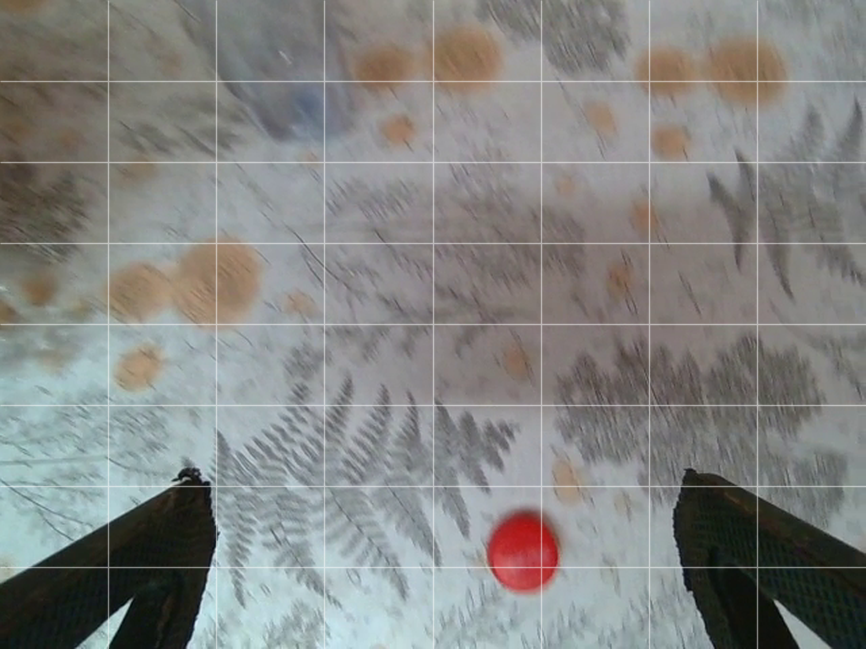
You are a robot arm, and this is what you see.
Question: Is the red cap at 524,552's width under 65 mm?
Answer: Yes.

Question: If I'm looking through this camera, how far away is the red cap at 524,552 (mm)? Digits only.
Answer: 223

